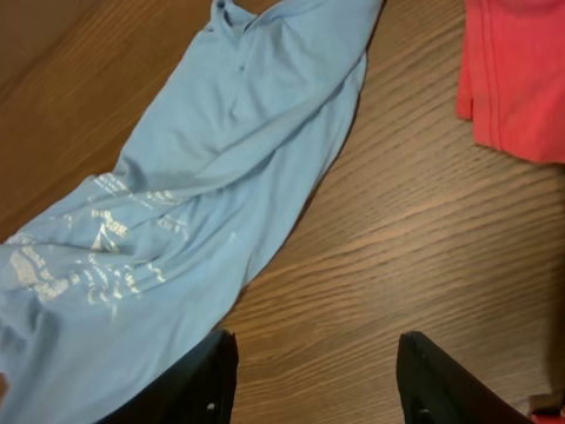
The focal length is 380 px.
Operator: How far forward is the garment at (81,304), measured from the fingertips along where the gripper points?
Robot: 0.279 metres
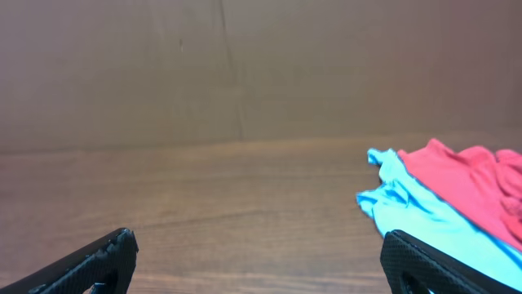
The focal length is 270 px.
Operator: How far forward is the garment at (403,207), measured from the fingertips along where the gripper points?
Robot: 0.255 metres
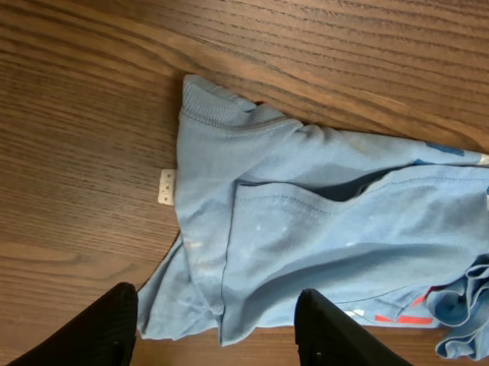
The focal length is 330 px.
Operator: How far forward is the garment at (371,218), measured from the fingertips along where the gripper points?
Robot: 0.120 metres
